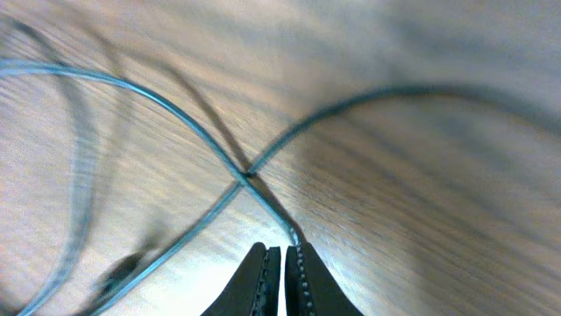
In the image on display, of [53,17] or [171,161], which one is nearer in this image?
[171,161]

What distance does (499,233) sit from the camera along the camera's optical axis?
0.413 feet

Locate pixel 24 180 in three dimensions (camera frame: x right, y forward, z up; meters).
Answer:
(-0.161, 0.176, -0.014)

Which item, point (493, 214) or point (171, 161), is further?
point (171, 161)

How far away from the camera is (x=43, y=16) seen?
0.594 ft

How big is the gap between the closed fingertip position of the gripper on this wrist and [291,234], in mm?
48

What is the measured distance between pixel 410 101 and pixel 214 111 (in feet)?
0.330

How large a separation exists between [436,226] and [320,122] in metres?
0.073

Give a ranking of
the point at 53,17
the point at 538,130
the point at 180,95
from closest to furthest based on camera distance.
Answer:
the point at 538,130 < the point at 180,95 < the point at 53,17

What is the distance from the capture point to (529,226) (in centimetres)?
12.4

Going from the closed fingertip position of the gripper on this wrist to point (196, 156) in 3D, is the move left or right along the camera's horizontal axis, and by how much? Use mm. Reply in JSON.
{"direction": "left", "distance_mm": 46}

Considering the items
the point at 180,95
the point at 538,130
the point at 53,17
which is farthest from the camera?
the point at 53,17

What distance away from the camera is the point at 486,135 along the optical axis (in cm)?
12.9

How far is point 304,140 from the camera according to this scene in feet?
0.475

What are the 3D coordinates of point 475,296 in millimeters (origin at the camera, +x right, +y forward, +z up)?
(87, 126, -62)

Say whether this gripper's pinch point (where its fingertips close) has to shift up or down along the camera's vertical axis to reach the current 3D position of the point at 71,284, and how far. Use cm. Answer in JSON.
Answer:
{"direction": "down", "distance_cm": 4.0}

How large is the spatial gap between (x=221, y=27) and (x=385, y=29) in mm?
87

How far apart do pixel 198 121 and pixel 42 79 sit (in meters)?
0.112

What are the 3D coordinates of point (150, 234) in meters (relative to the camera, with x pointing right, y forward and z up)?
(-0.073, 0.157, -0.042)

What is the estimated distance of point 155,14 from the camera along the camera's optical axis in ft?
0.544

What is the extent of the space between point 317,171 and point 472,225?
0.243 feet

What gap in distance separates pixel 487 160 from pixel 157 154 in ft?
0.548

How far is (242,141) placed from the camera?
0.151 m

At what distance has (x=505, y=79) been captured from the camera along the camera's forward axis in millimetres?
129

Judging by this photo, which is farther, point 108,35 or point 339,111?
point 108,35

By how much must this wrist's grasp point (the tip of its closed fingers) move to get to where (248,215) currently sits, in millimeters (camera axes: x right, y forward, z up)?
(-17, 53, 4)

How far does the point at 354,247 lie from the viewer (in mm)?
137
